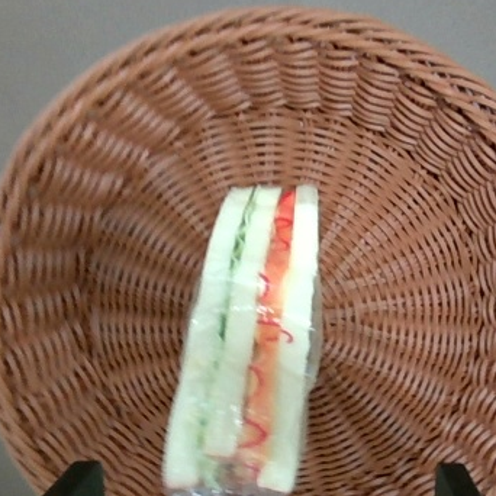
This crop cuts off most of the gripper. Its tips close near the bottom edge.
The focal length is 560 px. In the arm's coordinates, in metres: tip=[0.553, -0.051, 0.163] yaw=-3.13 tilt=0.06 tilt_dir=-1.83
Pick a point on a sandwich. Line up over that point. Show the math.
Sandwich: pixel (248, 357)
Where the gripper would land: (281, 416)
Error right in the image ≈ -0.014 m
Error up in the image ≈ 0.019 m
Image right, in the arm's axes = (cos(yaw), sin(yaw)) = (cos(-3.13), sin(-3.13)) = (-1.000, -0.012)
Image up, in the arm's axes = (-sin(yaw), cos(yaw)) = (0.012, -1.000)
Move = error right × image right + error up × image up = -0.014 × (-1.000, -0.012) + 0.019 × (0.012, -1.000) = (0.014, -0.019) m
Target = tip + move = (0.553, -0.051) + (0.014, -0.019) = (0.567, -0.070) m
Distance to move = √(0.014² + (-0.019)²) = 0.024 m
Lined up already (within 0.02 m)? 0.024 ≥ 0.02, so no
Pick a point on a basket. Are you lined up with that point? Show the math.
Basket: pixel (428, 225)
Where the gripper would land: (281, 416)
Error right in the image ≈ 0.076 m
Error up in the image ≈ 0.070 m
Image right, in the arm's axes = (cos(yaw), sin(yaw)) = (cos(-3.13), sin(-3.13)) = (-1.000, -0.012)
Image up, in the arm's axes = (-sin(yaw), cos(yaw)) = (0.012, -1.000)
Move = error right × image right + error up × image up = 0.076 × (-1.000, -0.012) + 0.070 × (0.012, -1.000) = (-0.075, -0.071) m
Target = tip + move = (0.553, -0.051) + (-0.075, -0.071) = (0.478, -0.122) m
Distance to move = √((-0.075)² + (-0.071)²) = 0.103 m
Lined up (within 0.02 m)? 0.103 ≥ 0.02, so no
